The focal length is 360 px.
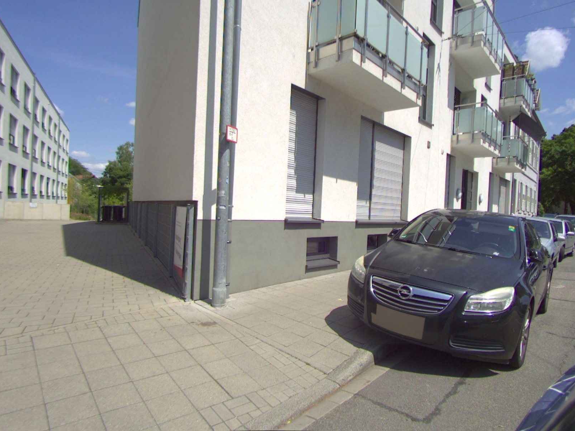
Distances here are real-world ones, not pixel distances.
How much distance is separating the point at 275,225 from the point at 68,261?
4952 mm

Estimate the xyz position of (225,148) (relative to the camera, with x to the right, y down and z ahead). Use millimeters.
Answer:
(-823, -866, 4715)

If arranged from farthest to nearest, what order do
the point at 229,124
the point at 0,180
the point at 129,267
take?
the point at 0,180 > the point at 129,267 > the point at 229,124

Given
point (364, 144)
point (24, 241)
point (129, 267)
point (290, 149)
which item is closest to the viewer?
point (290, 149)

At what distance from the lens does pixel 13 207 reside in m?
21.1

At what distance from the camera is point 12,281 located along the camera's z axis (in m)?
5.51

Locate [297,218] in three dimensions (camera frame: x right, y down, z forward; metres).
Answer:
(0.18, 0.05, 6.82)

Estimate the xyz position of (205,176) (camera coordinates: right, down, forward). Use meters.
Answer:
(-1.17, -0.53, 5.02)

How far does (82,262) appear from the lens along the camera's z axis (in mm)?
7533

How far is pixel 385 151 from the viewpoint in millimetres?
9575

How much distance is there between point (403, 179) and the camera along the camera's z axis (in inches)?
413

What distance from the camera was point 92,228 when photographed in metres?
17.0

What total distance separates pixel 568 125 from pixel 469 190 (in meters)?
64.1

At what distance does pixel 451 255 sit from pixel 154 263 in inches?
238

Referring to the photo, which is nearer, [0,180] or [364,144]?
[364,144]

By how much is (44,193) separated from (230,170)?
3704cm

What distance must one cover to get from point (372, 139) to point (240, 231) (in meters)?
4.95

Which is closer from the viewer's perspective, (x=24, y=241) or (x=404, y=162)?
(x=404, y=162)

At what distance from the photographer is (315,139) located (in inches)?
285

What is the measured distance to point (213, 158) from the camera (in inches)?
200

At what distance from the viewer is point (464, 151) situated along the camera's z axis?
14116 millimetres

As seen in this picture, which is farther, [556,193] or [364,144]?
[556,193]

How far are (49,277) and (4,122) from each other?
20.4m
